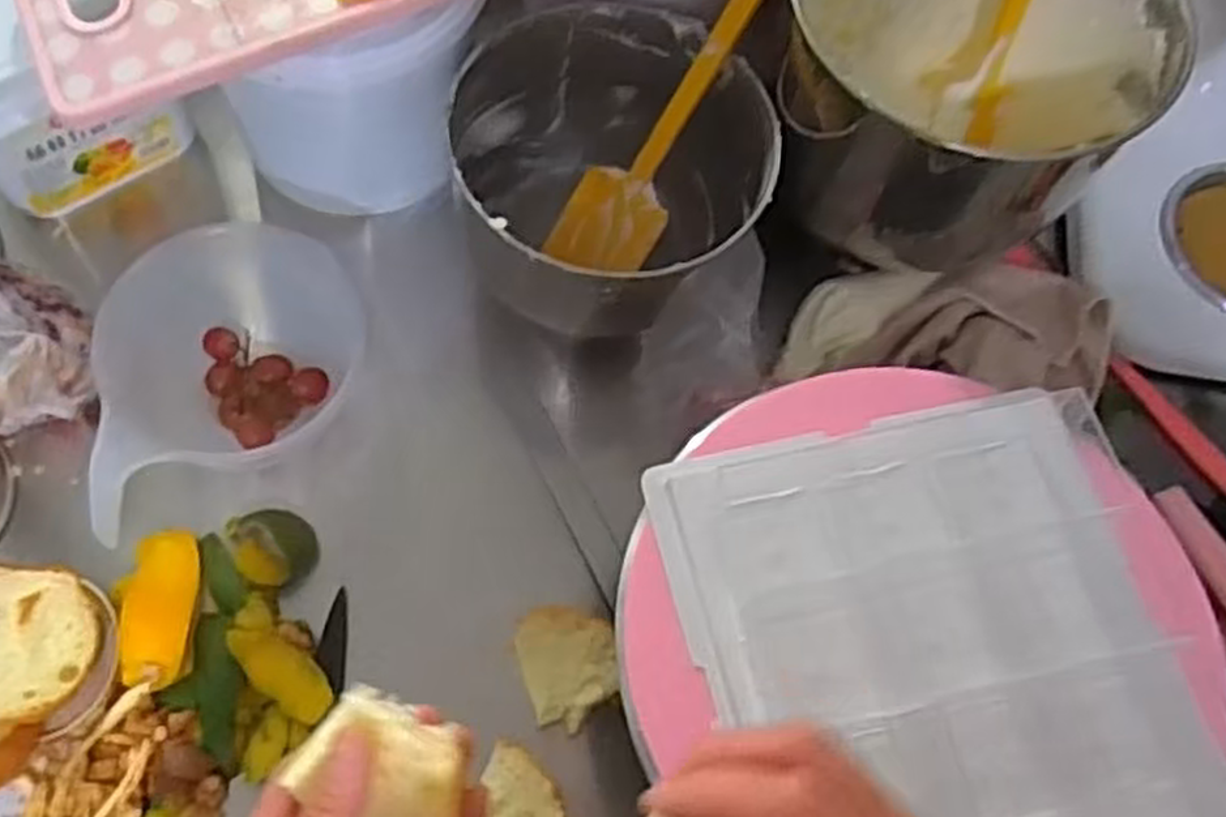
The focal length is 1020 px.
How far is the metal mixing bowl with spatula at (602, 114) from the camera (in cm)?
69.0
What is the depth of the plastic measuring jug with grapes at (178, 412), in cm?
64.3
